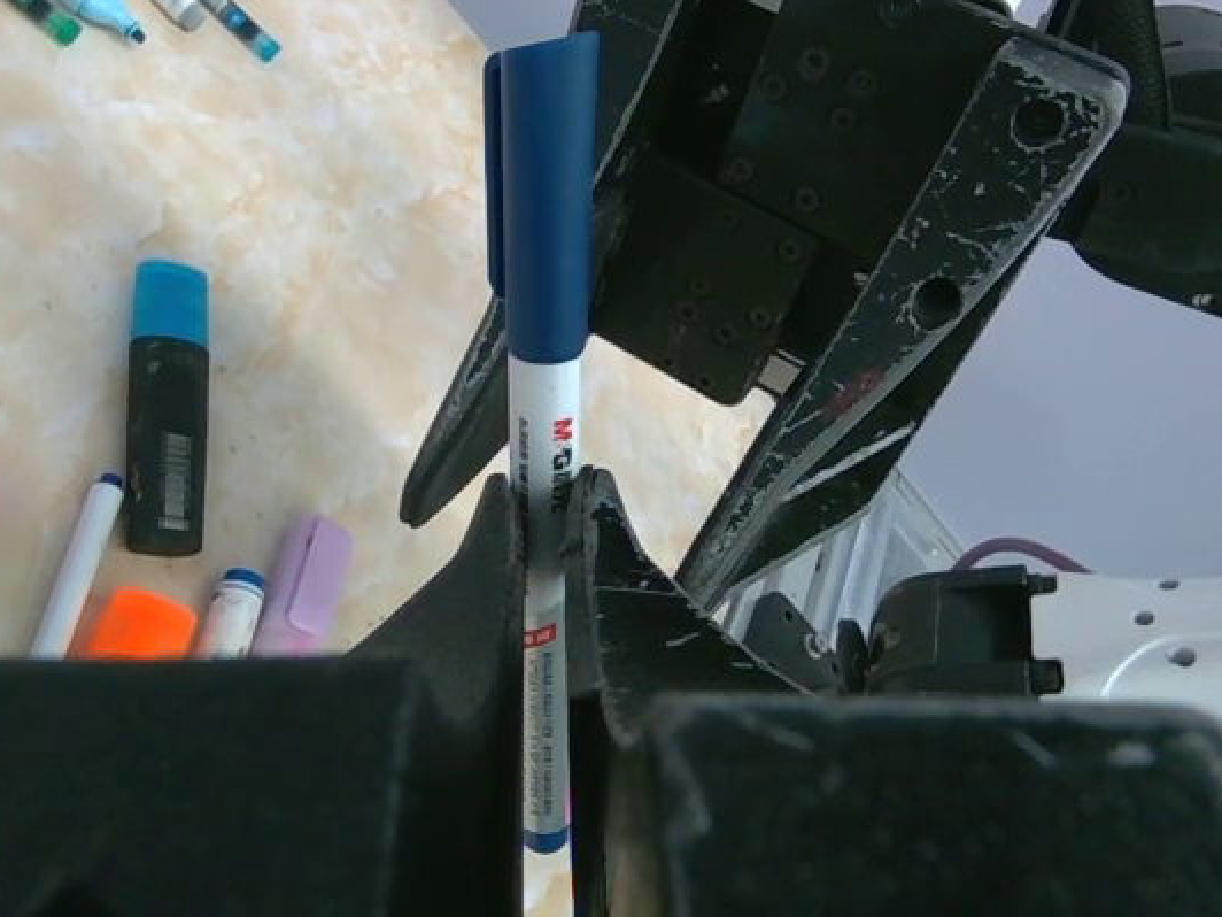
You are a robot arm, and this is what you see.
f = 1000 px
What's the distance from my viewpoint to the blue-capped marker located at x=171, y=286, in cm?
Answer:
35
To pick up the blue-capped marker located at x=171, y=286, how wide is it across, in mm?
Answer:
25
